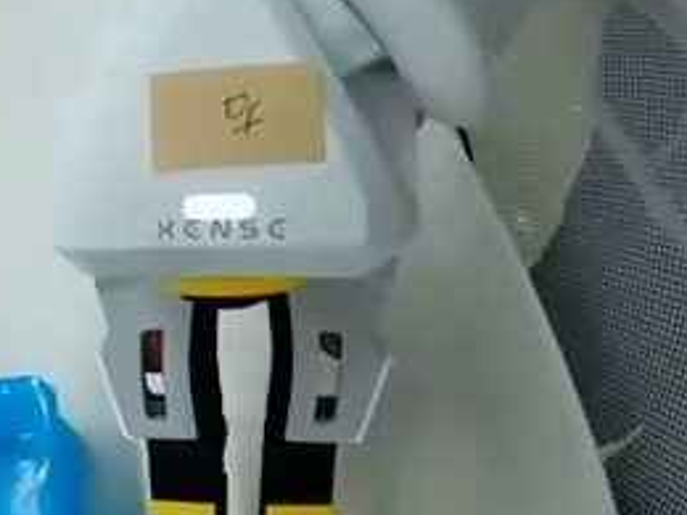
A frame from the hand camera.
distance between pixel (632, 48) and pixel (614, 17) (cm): 2.2
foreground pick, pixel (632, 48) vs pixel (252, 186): pixel (252, 186)
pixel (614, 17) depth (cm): 28.6
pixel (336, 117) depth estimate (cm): 8.3
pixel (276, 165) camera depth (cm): 8.0
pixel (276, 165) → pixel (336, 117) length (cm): 1.2
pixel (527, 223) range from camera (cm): 36.6
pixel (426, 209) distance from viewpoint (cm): 32.1
